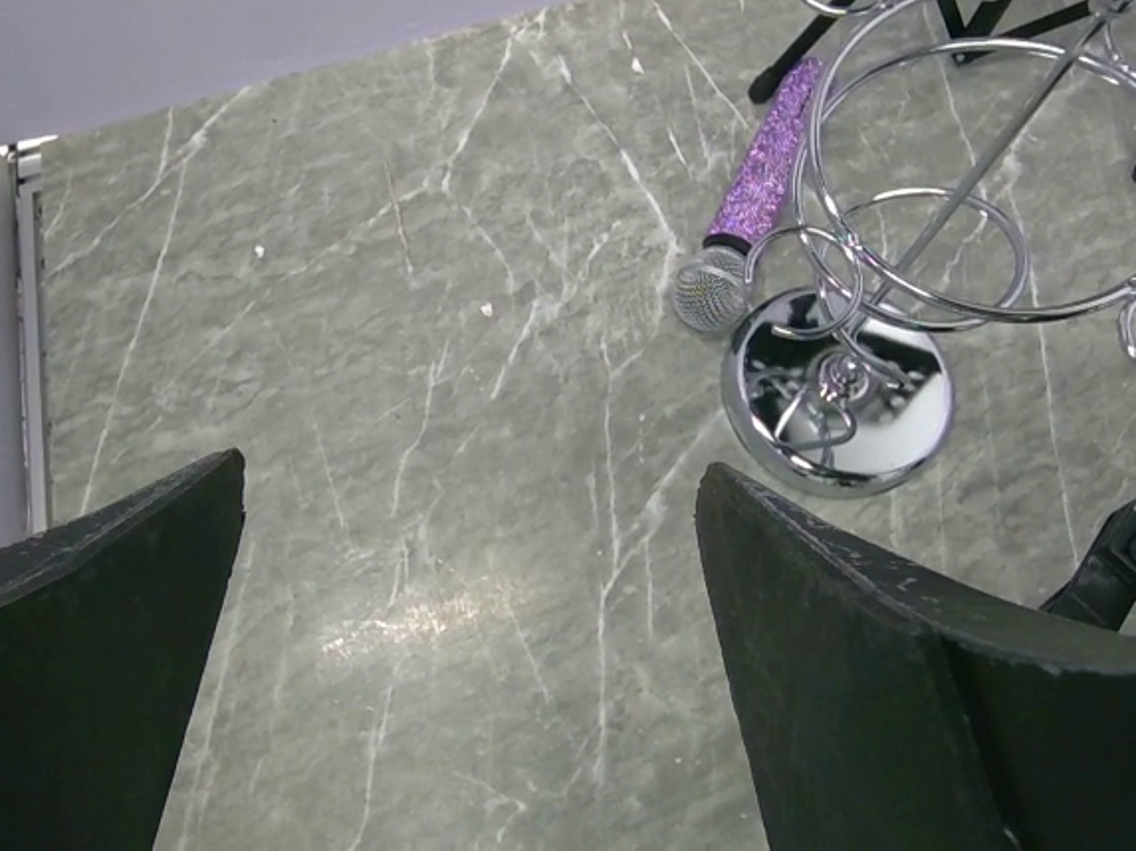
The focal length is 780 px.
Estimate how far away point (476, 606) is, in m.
0.49
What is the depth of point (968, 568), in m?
0.47
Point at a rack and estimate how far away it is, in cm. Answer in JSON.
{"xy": [839, 385], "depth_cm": 50.1}
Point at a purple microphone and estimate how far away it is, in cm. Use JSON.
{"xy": [710, 300], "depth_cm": 51.2}
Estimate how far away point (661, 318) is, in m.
0.55
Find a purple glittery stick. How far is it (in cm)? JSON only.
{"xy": [750, 207], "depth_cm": 53.3}
